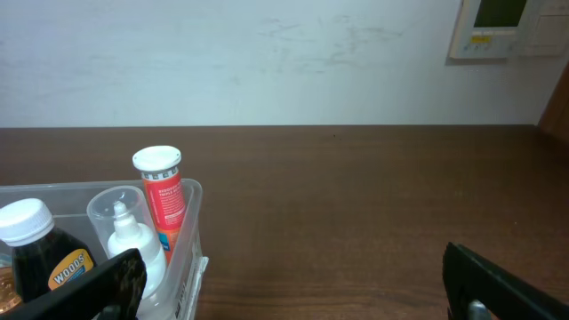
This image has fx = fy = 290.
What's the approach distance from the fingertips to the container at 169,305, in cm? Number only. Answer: 5.0
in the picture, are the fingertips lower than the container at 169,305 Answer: No
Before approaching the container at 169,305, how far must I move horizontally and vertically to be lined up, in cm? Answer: 6.9 left / 8.3 down
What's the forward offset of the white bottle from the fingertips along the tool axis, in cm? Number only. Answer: 6.7
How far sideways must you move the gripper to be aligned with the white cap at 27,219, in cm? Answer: 17.6 left
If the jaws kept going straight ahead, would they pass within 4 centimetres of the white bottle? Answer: No
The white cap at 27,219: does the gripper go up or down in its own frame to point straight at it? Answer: down
